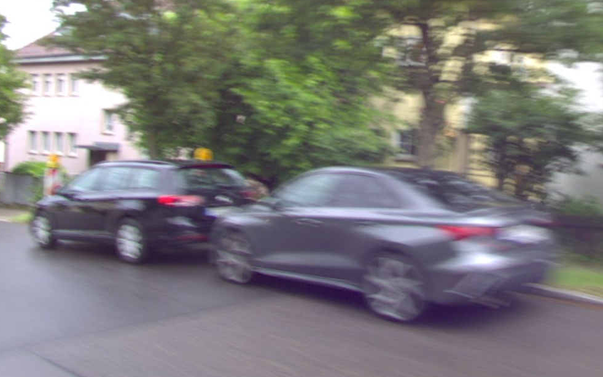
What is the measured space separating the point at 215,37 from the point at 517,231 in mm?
11055

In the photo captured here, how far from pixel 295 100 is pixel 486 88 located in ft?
21.0

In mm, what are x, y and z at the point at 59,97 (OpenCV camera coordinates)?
(-12180, -4608, 33877)

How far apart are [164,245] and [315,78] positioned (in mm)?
9268

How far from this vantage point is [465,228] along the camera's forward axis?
5106 mm

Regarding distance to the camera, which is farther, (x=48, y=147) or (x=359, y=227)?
(x=48, y=147)

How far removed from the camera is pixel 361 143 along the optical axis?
16.4 metres

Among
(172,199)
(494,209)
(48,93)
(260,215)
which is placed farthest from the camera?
(48,93)

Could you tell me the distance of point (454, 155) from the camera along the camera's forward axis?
19.5m

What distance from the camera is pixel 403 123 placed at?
20.6 meters

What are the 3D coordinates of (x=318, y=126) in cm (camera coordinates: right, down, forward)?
(48, -163, 1652)

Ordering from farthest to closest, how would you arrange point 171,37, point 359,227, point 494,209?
point 171,37 → point 359,227 → point 494,209

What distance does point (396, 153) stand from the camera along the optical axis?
670 inches

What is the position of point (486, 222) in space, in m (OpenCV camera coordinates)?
(1.58, 0.29, 5.09)

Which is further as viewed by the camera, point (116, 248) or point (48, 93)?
point (48, 93)

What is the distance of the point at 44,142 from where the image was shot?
115 feet

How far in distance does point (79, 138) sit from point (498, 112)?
24346 mm

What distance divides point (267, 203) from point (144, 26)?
29.9 ft

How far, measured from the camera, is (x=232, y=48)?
1502 cm

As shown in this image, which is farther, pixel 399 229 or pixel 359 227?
pixel 359 227

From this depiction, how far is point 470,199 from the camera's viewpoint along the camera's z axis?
5131 mm

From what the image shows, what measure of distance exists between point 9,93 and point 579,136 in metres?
20.0

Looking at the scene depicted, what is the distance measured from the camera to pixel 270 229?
700cm
